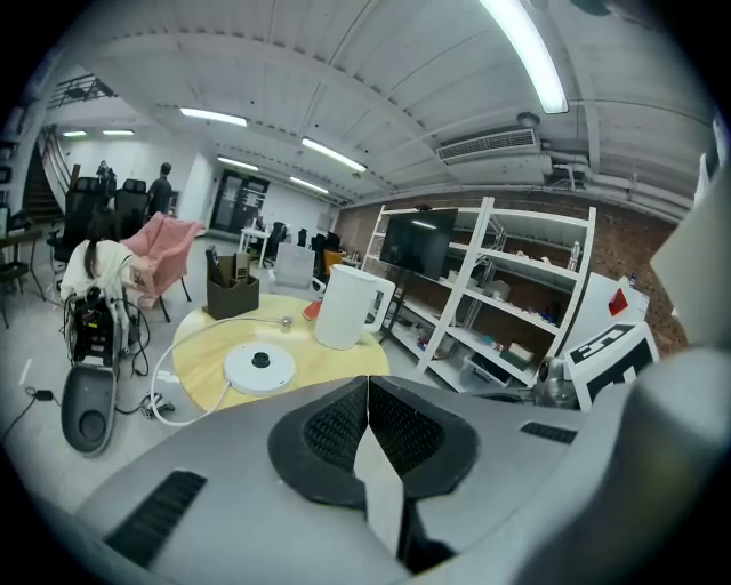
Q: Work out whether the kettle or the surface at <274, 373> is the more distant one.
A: the kettle
